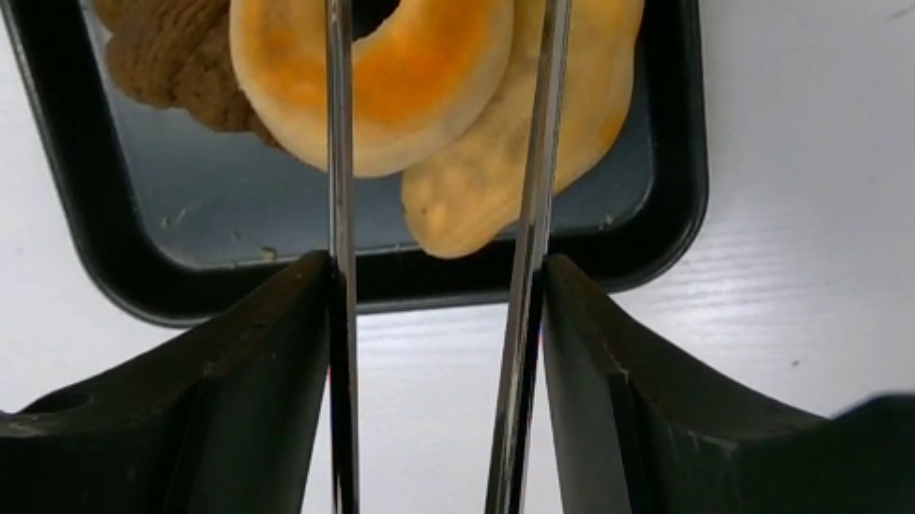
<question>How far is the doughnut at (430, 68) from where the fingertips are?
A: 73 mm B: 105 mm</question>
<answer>A</answer>
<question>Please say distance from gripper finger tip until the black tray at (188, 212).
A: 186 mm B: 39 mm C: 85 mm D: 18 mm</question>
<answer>A</answer>
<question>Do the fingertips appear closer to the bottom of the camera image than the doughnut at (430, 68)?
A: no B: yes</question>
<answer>B</answer>
